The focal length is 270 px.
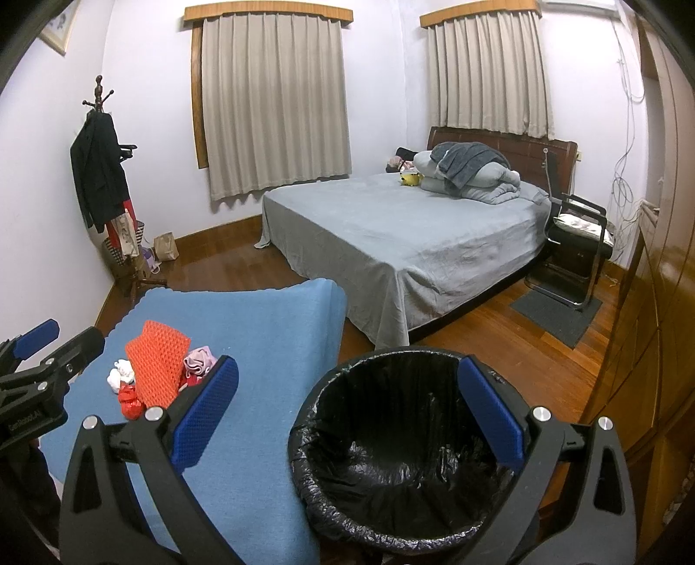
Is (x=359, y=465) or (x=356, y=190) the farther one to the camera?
(x=356, y=190)

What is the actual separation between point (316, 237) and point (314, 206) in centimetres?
25.7

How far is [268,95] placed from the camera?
2.022 meters

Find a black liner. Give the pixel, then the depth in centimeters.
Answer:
(404, 461), 41.0 centimeters

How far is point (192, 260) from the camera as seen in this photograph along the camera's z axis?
216.7 centimetres

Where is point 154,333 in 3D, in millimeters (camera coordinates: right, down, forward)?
(-318, 79, 345)

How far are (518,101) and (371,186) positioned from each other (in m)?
1.688

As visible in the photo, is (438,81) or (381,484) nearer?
(381,484)

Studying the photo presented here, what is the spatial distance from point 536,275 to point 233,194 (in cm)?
269.1

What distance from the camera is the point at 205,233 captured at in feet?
7.724

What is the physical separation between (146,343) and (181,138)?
243.7 cm

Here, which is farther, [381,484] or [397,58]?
[397,58]

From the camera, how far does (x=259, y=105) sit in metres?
2.032

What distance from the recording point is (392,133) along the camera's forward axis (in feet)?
9.670

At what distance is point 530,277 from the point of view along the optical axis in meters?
1.555

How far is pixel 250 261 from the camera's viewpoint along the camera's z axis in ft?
6.640

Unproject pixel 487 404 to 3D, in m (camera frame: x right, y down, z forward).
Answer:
(0.053, 0.046, 0.085)

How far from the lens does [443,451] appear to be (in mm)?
379
